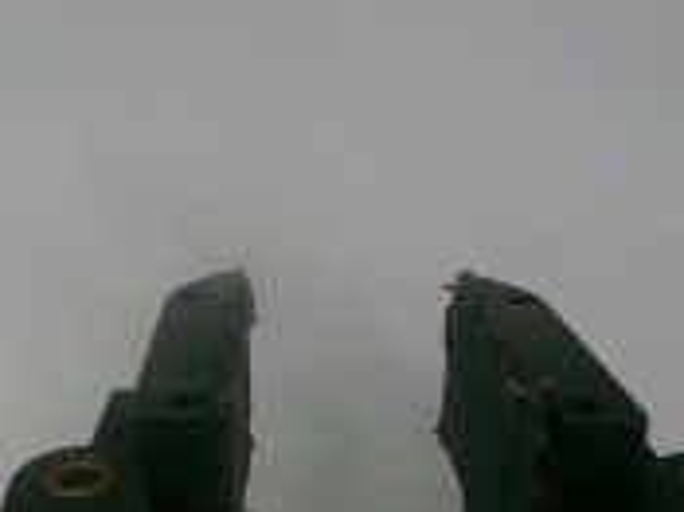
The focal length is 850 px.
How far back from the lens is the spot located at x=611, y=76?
about 23.6 centimeters

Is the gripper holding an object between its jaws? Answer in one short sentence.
No, there is nothing between the jaws.

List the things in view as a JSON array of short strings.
["left gripper jaw", "right gripper jaw", "brass-coloured ring", "plain pale grey surface"]

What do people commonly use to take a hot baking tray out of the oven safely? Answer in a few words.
Oven gloves

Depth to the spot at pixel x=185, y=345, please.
about 8.7 centimeters

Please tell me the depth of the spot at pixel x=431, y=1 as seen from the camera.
about 24.8 centimeters

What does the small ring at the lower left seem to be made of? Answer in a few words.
Brass-coloured metal

